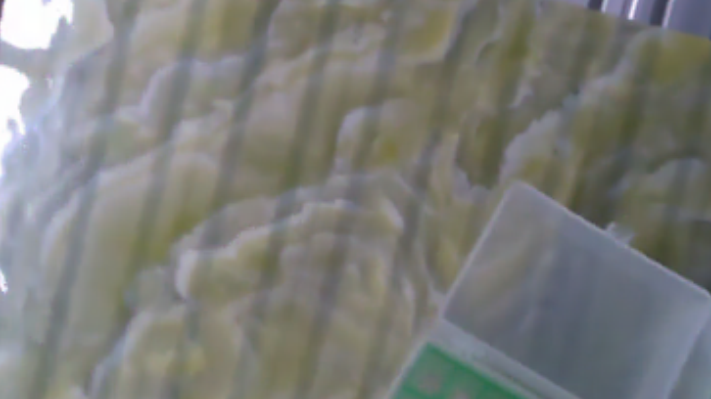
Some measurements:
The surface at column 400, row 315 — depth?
It's about 0.563 meters away.
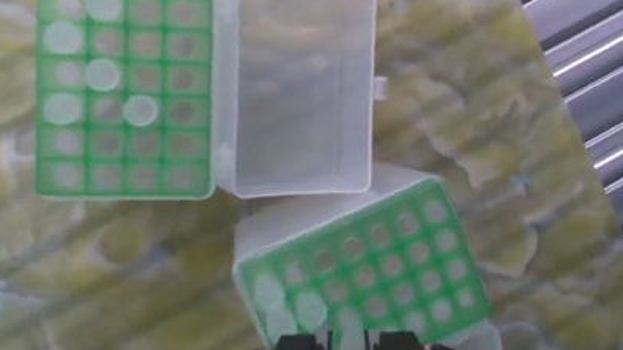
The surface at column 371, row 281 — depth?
It's about 0.389 meters away.
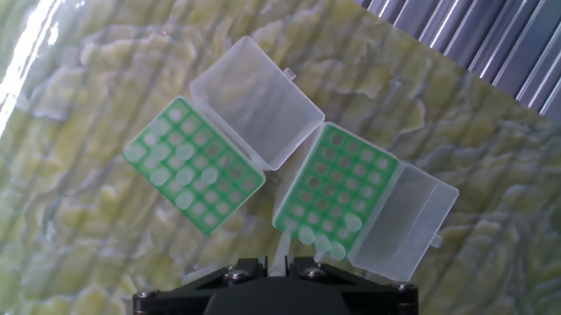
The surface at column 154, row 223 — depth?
It's about 0.546 meters away.
